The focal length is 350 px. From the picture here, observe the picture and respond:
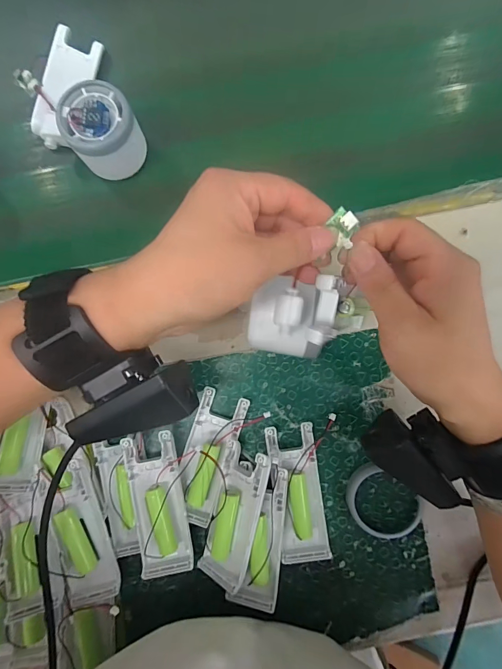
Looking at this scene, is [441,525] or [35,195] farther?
[35,195]

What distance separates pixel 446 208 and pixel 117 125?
0.932 ft

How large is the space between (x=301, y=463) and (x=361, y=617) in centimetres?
13.4

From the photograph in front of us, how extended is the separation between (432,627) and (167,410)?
0.283 meters

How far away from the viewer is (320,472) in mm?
289

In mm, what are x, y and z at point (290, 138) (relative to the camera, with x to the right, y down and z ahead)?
(40, -201, 358)

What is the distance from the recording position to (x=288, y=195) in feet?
0.579

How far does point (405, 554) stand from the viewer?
0.282 metres

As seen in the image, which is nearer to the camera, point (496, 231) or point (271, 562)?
point (271, 562)

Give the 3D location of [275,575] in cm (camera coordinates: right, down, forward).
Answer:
(1.9, 18.6, 26.9)

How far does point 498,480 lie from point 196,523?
0.691 feet

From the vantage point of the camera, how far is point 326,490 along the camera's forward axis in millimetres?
287

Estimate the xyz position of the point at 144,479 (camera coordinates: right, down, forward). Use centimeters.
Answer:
(-8.4, 11.4, 27.5)

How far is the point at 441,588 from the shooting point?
0.919ft

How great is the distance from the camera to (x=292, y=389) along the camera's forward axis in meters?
0.293

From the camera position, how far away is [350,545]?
0.284m

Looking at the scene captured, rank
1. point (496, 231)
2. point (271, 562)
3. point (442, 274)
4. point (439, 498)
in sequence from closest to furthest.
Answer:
point (442, 274) < point (439, 498) < point (271, 562) < point (496, 231)

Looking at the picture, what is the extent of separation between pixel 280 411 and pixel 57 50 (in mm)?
376

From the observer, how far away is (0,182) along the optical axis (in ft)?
1.073

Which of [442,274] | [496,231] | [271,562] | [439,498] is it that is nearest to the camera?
[442,274]

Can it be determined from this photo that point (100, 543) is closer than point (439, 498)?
No

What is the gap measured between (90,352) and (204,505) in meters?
0.181

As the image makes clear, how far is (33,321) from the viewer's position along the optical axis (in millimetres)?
154
